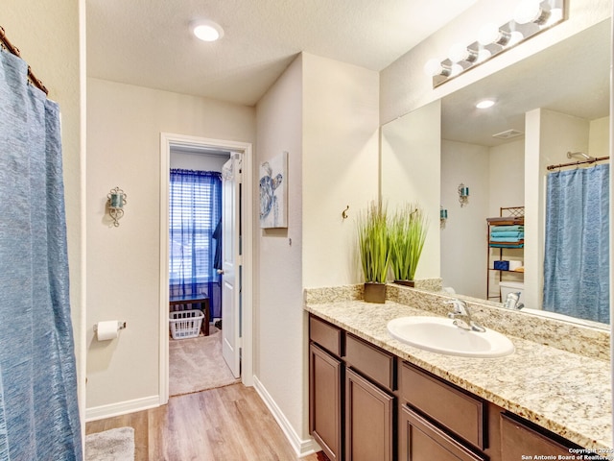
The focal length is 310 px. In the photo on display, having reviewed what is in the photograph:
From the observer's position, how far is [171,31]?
5.80 feet

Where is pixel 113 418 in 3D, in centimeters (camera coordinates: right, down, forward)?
(-145, 140, 234)

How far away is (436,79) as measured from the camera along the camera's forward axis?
5.85ft

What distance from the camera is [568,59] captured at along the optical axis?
4.15 ft

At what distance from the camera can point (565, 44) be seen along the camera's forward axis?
1.25 m

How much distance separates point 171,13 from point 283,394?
2.44 metres

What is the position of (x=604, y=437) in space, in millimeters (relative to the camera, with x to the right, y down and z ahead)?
(651, 452, 684)

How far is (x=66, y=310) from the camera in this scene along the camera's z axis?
108cm

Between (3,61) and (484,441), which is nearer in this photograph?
(3,61)

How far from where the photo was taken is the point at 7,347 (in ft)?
2.34

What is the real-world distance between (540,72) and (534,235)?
2.32 feet

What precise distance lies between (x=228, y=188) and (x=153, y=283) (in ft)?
3.88

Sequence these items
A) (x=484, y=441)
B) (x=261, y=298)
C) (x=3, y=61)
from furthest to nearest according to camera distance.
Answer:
(x=261, y=298)
(x=484, y=441)
(x=3, y=61)

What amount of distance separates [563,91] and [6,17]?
215 cm

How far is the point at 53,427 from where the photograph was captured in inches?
38.6

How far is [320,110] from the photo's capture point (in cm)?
202

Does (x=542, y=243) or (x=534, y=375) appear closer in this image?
(x=534, y=375)

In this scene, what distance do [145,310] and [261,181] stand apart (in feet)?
4.53

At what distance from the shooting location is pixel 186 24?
5.62ft

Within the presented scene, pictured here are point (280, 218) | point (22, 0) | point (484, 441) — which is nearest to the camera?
point (484, 441)

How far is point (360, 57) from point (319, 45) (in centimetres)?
30

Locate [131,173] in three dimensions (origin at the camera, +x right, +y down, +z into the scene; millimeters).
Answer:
(-1370, -447, 2447)

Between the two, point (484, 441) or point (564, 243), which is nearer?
point (484, 441)
